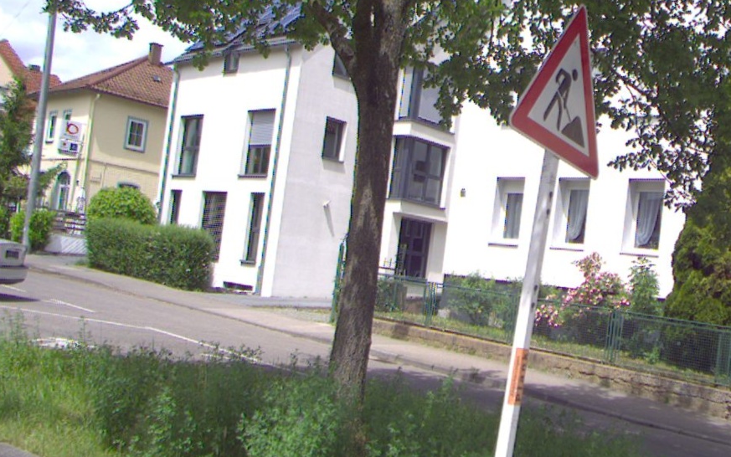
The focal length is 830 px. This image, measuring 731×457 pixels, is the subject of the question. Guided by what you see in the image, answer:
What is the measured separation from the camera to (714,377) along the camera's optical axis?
44.0 ft

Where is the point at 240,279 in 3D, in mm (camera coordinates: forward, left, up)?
(29323, 4098, -1705)

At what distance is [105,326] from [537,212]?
32.6ft

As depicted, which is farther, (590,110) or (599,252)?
(599,252)

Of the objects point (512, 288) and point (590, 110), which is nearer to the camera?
point (590, 110)

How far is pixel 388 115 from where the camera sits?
6.66 m

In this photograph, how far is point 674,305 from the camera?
13.9 m

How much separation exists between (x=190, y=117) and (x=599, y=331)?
21.2 metres

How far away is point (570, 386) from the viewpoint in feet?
44.9

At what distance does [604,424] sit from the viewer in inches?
414

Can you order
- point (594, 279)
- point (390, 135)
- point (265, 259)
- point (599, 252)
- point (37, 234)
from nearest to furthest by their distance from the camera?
point (390, 135), point (594, 279), point (599, 252), point (265, 259), point (37, 234)

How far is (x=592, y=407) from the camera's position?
39.6 ft

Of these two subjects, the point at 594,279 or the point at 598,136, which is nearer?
the point at 598,136

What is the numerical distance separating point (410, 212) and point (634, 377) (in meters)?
17.0

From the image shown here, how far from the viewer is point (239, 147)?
3046 cm

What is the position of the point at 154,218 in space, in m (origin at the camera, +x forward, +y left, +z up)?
(32.28, 7.53, 0.30)

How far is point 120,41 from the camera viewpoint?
327 inches

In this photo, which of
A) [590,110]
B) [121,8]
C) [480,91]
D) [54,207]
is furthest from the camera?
[54,207]

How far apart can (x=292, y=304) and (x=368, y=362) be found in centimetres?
1969

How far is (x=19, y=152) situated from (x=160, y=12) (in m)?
34.8

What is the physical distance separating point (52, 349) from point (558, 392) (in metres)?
7.36

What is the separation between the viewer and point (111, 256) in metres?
29.6

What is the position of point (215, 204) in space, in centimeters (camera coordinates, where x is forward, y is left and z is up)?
(3171, 529, 81)
